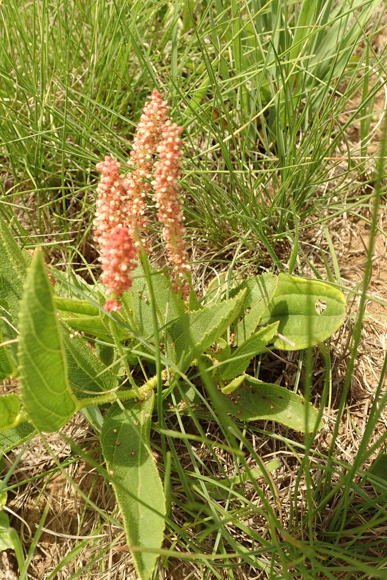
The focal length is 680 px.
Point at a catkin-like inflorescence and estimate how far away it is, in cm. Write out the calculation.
Pixel: (171, 202)
Opposite edges: (165, 122), (185, 298)
Span in pixels = √((185 - 165)² + (298 - 122)²) = 177 px
Physical span ≈ 7.3 cm
Distance = focal length · physical span / span in pixels = 680 · 7.3 / 177 = 28.0 cm
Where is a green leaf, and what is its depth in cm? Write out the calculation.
Pixel: (43, 353)
Opposite edges: (36, 252), (50, 430)
Span in pixels = √((50 - 36)² + (430 - 252)²) = 179 px
Physical span ≈ 7.1 cm
Distance = focal length · physical span / span in pixels = 680 · 7.1 / 179 = 27.0 cm
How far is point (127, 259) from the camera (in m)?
0.26
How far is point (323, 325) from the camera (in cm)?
34.8
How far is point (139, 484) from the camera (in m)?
0.30
